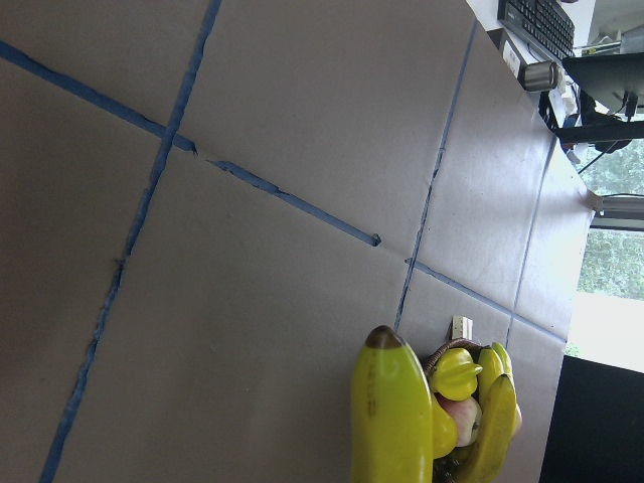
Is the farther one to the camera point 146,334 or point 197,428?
point 197,428

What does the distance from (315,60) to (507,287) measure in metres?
0.631

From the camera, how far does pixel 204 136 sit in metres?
0.407

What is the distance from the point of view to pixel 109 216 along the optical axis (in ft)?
1.163

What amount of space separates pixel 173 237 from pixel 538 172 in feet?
2.756

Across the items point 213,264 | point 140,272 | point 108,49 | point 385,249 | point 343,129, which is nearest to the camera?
point 108,49

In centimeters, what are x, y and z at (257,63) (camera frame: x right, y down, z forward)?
(-6.1, -16.9, 43.9)

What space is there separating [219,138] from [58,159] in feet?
0.444

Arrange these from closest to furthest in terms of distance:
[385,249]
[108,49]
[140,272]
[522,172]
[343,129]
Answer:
[108,49] < [140,272] < [343,129] < [385,249] < [522,172]

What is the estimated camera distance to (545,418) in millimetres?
1170

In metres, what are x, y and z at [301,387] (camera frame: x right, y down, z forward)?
(-0.024, 0.161, 0.523)

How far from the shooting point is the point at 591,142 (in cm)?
113.1

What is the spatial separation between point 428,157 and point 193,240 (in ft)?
1.275

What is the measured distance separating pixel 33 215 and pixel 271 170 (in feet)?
0.699

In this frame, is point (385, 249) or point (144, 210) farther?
point (385, 249)

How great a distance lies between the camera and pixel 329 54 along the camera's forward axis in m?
0.507

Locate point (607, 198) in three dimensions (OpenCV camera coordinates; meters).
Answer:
(0.767, -0.122, 1.257)

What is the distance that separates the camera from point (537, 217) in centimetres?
100.3

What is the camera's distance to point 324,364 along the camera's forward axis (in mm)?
548

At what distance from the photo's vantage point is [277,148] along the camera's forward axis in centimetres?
46.6

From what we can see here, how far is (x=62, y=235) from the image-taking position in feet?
1.089

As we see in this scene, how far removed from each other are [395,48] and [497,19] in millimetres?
525

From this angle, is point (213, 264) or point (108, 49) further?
point (213, 264)
